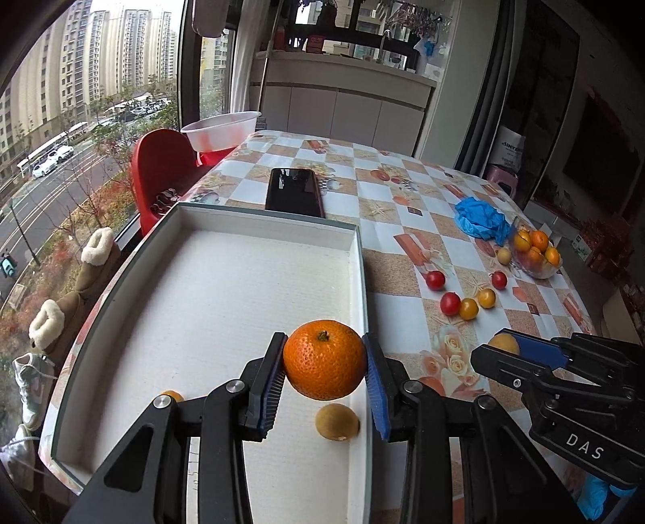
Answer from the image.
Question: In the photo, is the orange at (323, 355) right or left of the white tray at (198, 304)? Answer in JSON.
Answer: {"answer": "right"}

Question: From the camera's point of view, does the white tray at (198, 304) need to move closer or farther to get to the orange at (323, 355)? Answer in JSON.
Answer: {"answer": "closer"}

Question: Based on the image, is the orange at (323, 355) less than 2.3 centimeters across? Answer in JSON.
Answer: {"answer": false}

